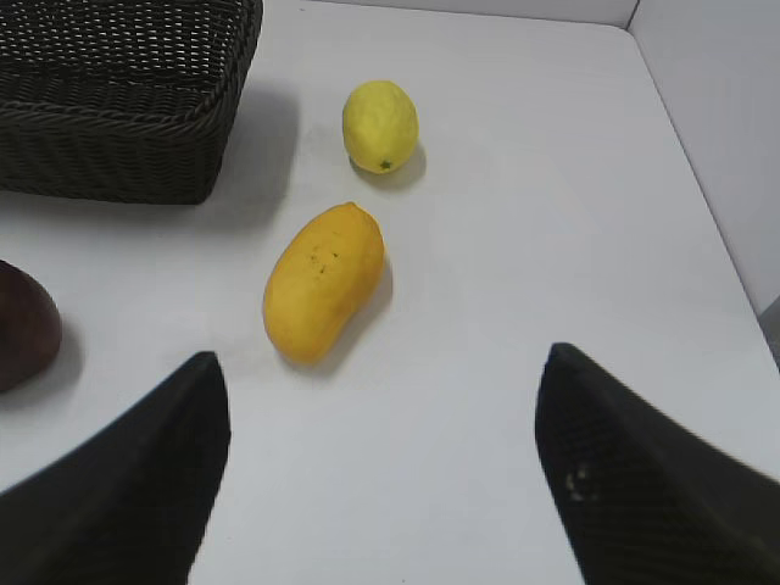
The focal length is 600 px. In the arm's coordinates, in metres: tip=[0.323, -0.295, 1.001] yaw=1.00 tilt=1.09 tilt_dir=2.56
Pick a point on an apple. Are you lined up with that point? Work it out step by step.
Apple: pixel (26, 330)
Spot straight below the gripper: below the image
Gap right in the image: about -0.194 m
Gap up in the image: about 0.130 m
Image right, in the arm's axes = (cos(yaw), sin(yaw)) = (cos(1.00), sin(1.00)) = (0.540, 0.841)
Image up, in the arm's axes = (-sin(yaw), cos(yaw)) = (-0.841, 0.540)
Move = gap right * image right + gap up * image up = -0.194 * (0.540, 0.841) + 0.130 * (-0.841, 0.540) = (-0.214, -0.093) m
New position = tip + move = (0.323, -0.295) + (-0.214, -0.093) = (0.109, -0.388) m
Distance to move = sqrt((-0.214)^2 + (-0.093)^2) = 0.233 m
Lined up (within 0.02 m)? 0.233 >= 0.02, so no
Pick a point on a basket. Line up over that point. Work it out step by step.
Basket: pixel (122, 135)
Spot straight below the gripper: below the image
Gap right in the image: about -0.160 m
Gap up in the image: about 0.251 m
Image right, in the arm's axes = (cos(yaw), sin(yaw)) = (cos(1.00), sin(1.00)) = (0.540, 0.841)
Image up, in the arm's axes = (-sin(yaw), cos(yaw)) = (-0.841, 0.540)
Move = gap right * image right + gap up * image up = -0.160 * (0.540, 0.841) + 0.251 * (-0.841, 0.540) = (-0.297, 0.001) m
New position = tip + move = (0.323, -0.295) + (-0.297, 0.001) = (0.026, -0.294) m
Distance to move = sqrt((-0.297)^2 + 0.001^2) = 0.297 m
Lined up to begin with (within 0.02 m)? 0.297 >= 0.02, so no
